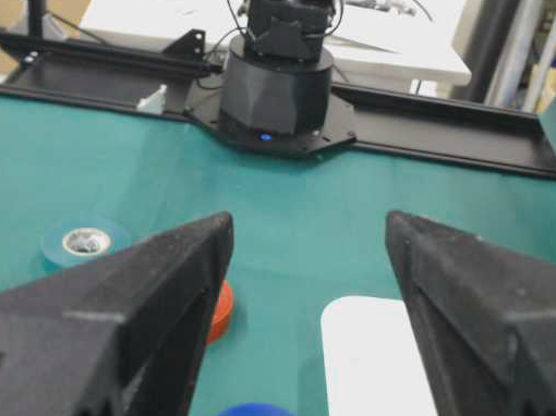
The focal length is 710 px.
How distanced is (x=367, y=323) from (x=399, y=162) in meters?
0.37

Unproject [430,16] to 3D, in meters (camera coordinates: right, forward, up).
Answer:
(0.401, 1.851, 0.505)

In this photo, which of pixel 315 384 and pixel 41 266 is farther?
pixel 41 266

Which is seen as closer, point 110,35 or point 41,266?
point 41,266

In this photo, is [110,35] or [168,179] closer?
[168,179]

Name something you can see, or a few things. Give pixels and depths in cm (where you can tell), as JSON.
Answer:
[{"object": "case", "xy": [377, 366], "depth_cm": 51.6}, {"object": "orange roll", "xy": [222, 312]}, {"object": "teal roll", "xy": [85, 241], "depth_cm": 59.0}]

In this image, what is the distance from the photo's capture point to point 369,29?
1.66 meters

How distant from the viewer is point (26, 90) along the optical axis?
2.828 ft

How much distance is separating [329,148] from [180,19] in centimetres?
74.0

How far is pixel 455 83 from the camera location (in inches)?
59.73

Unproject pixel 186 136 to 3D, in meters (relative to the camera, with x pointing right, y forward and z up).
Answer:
(-0.106, 0.833, 0.084)

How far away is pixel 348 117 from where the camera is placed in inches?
36.58

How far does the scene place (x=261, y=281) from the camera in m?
0.60

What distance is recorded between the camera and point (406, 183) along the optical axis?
2.680 feet

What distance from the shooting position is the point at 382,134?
3.093ft

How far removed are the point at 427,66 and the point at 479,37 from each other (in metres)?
1.97

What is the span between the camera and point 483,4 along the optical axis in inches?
126.55

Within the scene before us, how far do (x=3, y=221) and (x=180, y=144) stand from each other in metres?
0.24
